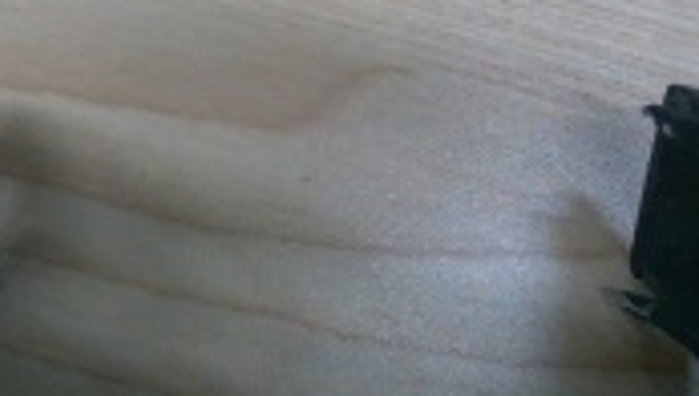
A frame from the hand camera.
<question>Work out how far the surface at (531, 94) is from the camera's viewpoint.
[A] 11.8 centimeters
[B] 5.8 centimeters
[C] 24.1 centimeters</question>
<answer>A</answer>
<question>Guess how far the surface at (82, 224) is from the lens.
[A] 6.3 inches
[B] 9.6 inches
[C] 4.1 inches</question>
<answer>C</answer>
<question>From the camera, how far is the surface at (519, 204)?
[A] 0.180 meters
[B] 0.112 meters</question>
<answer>B</answer>
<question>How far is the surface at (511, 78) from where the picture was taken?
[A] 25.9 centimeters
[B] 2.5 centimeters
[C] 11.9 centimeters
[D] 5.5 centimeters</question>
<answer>C</answer>
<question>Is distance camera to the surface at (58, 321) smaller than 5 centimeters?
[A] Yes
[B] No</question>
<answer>B</answer>
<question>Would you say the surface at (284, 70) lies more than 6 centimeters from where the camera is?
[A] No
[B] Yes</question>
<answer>B</answer>
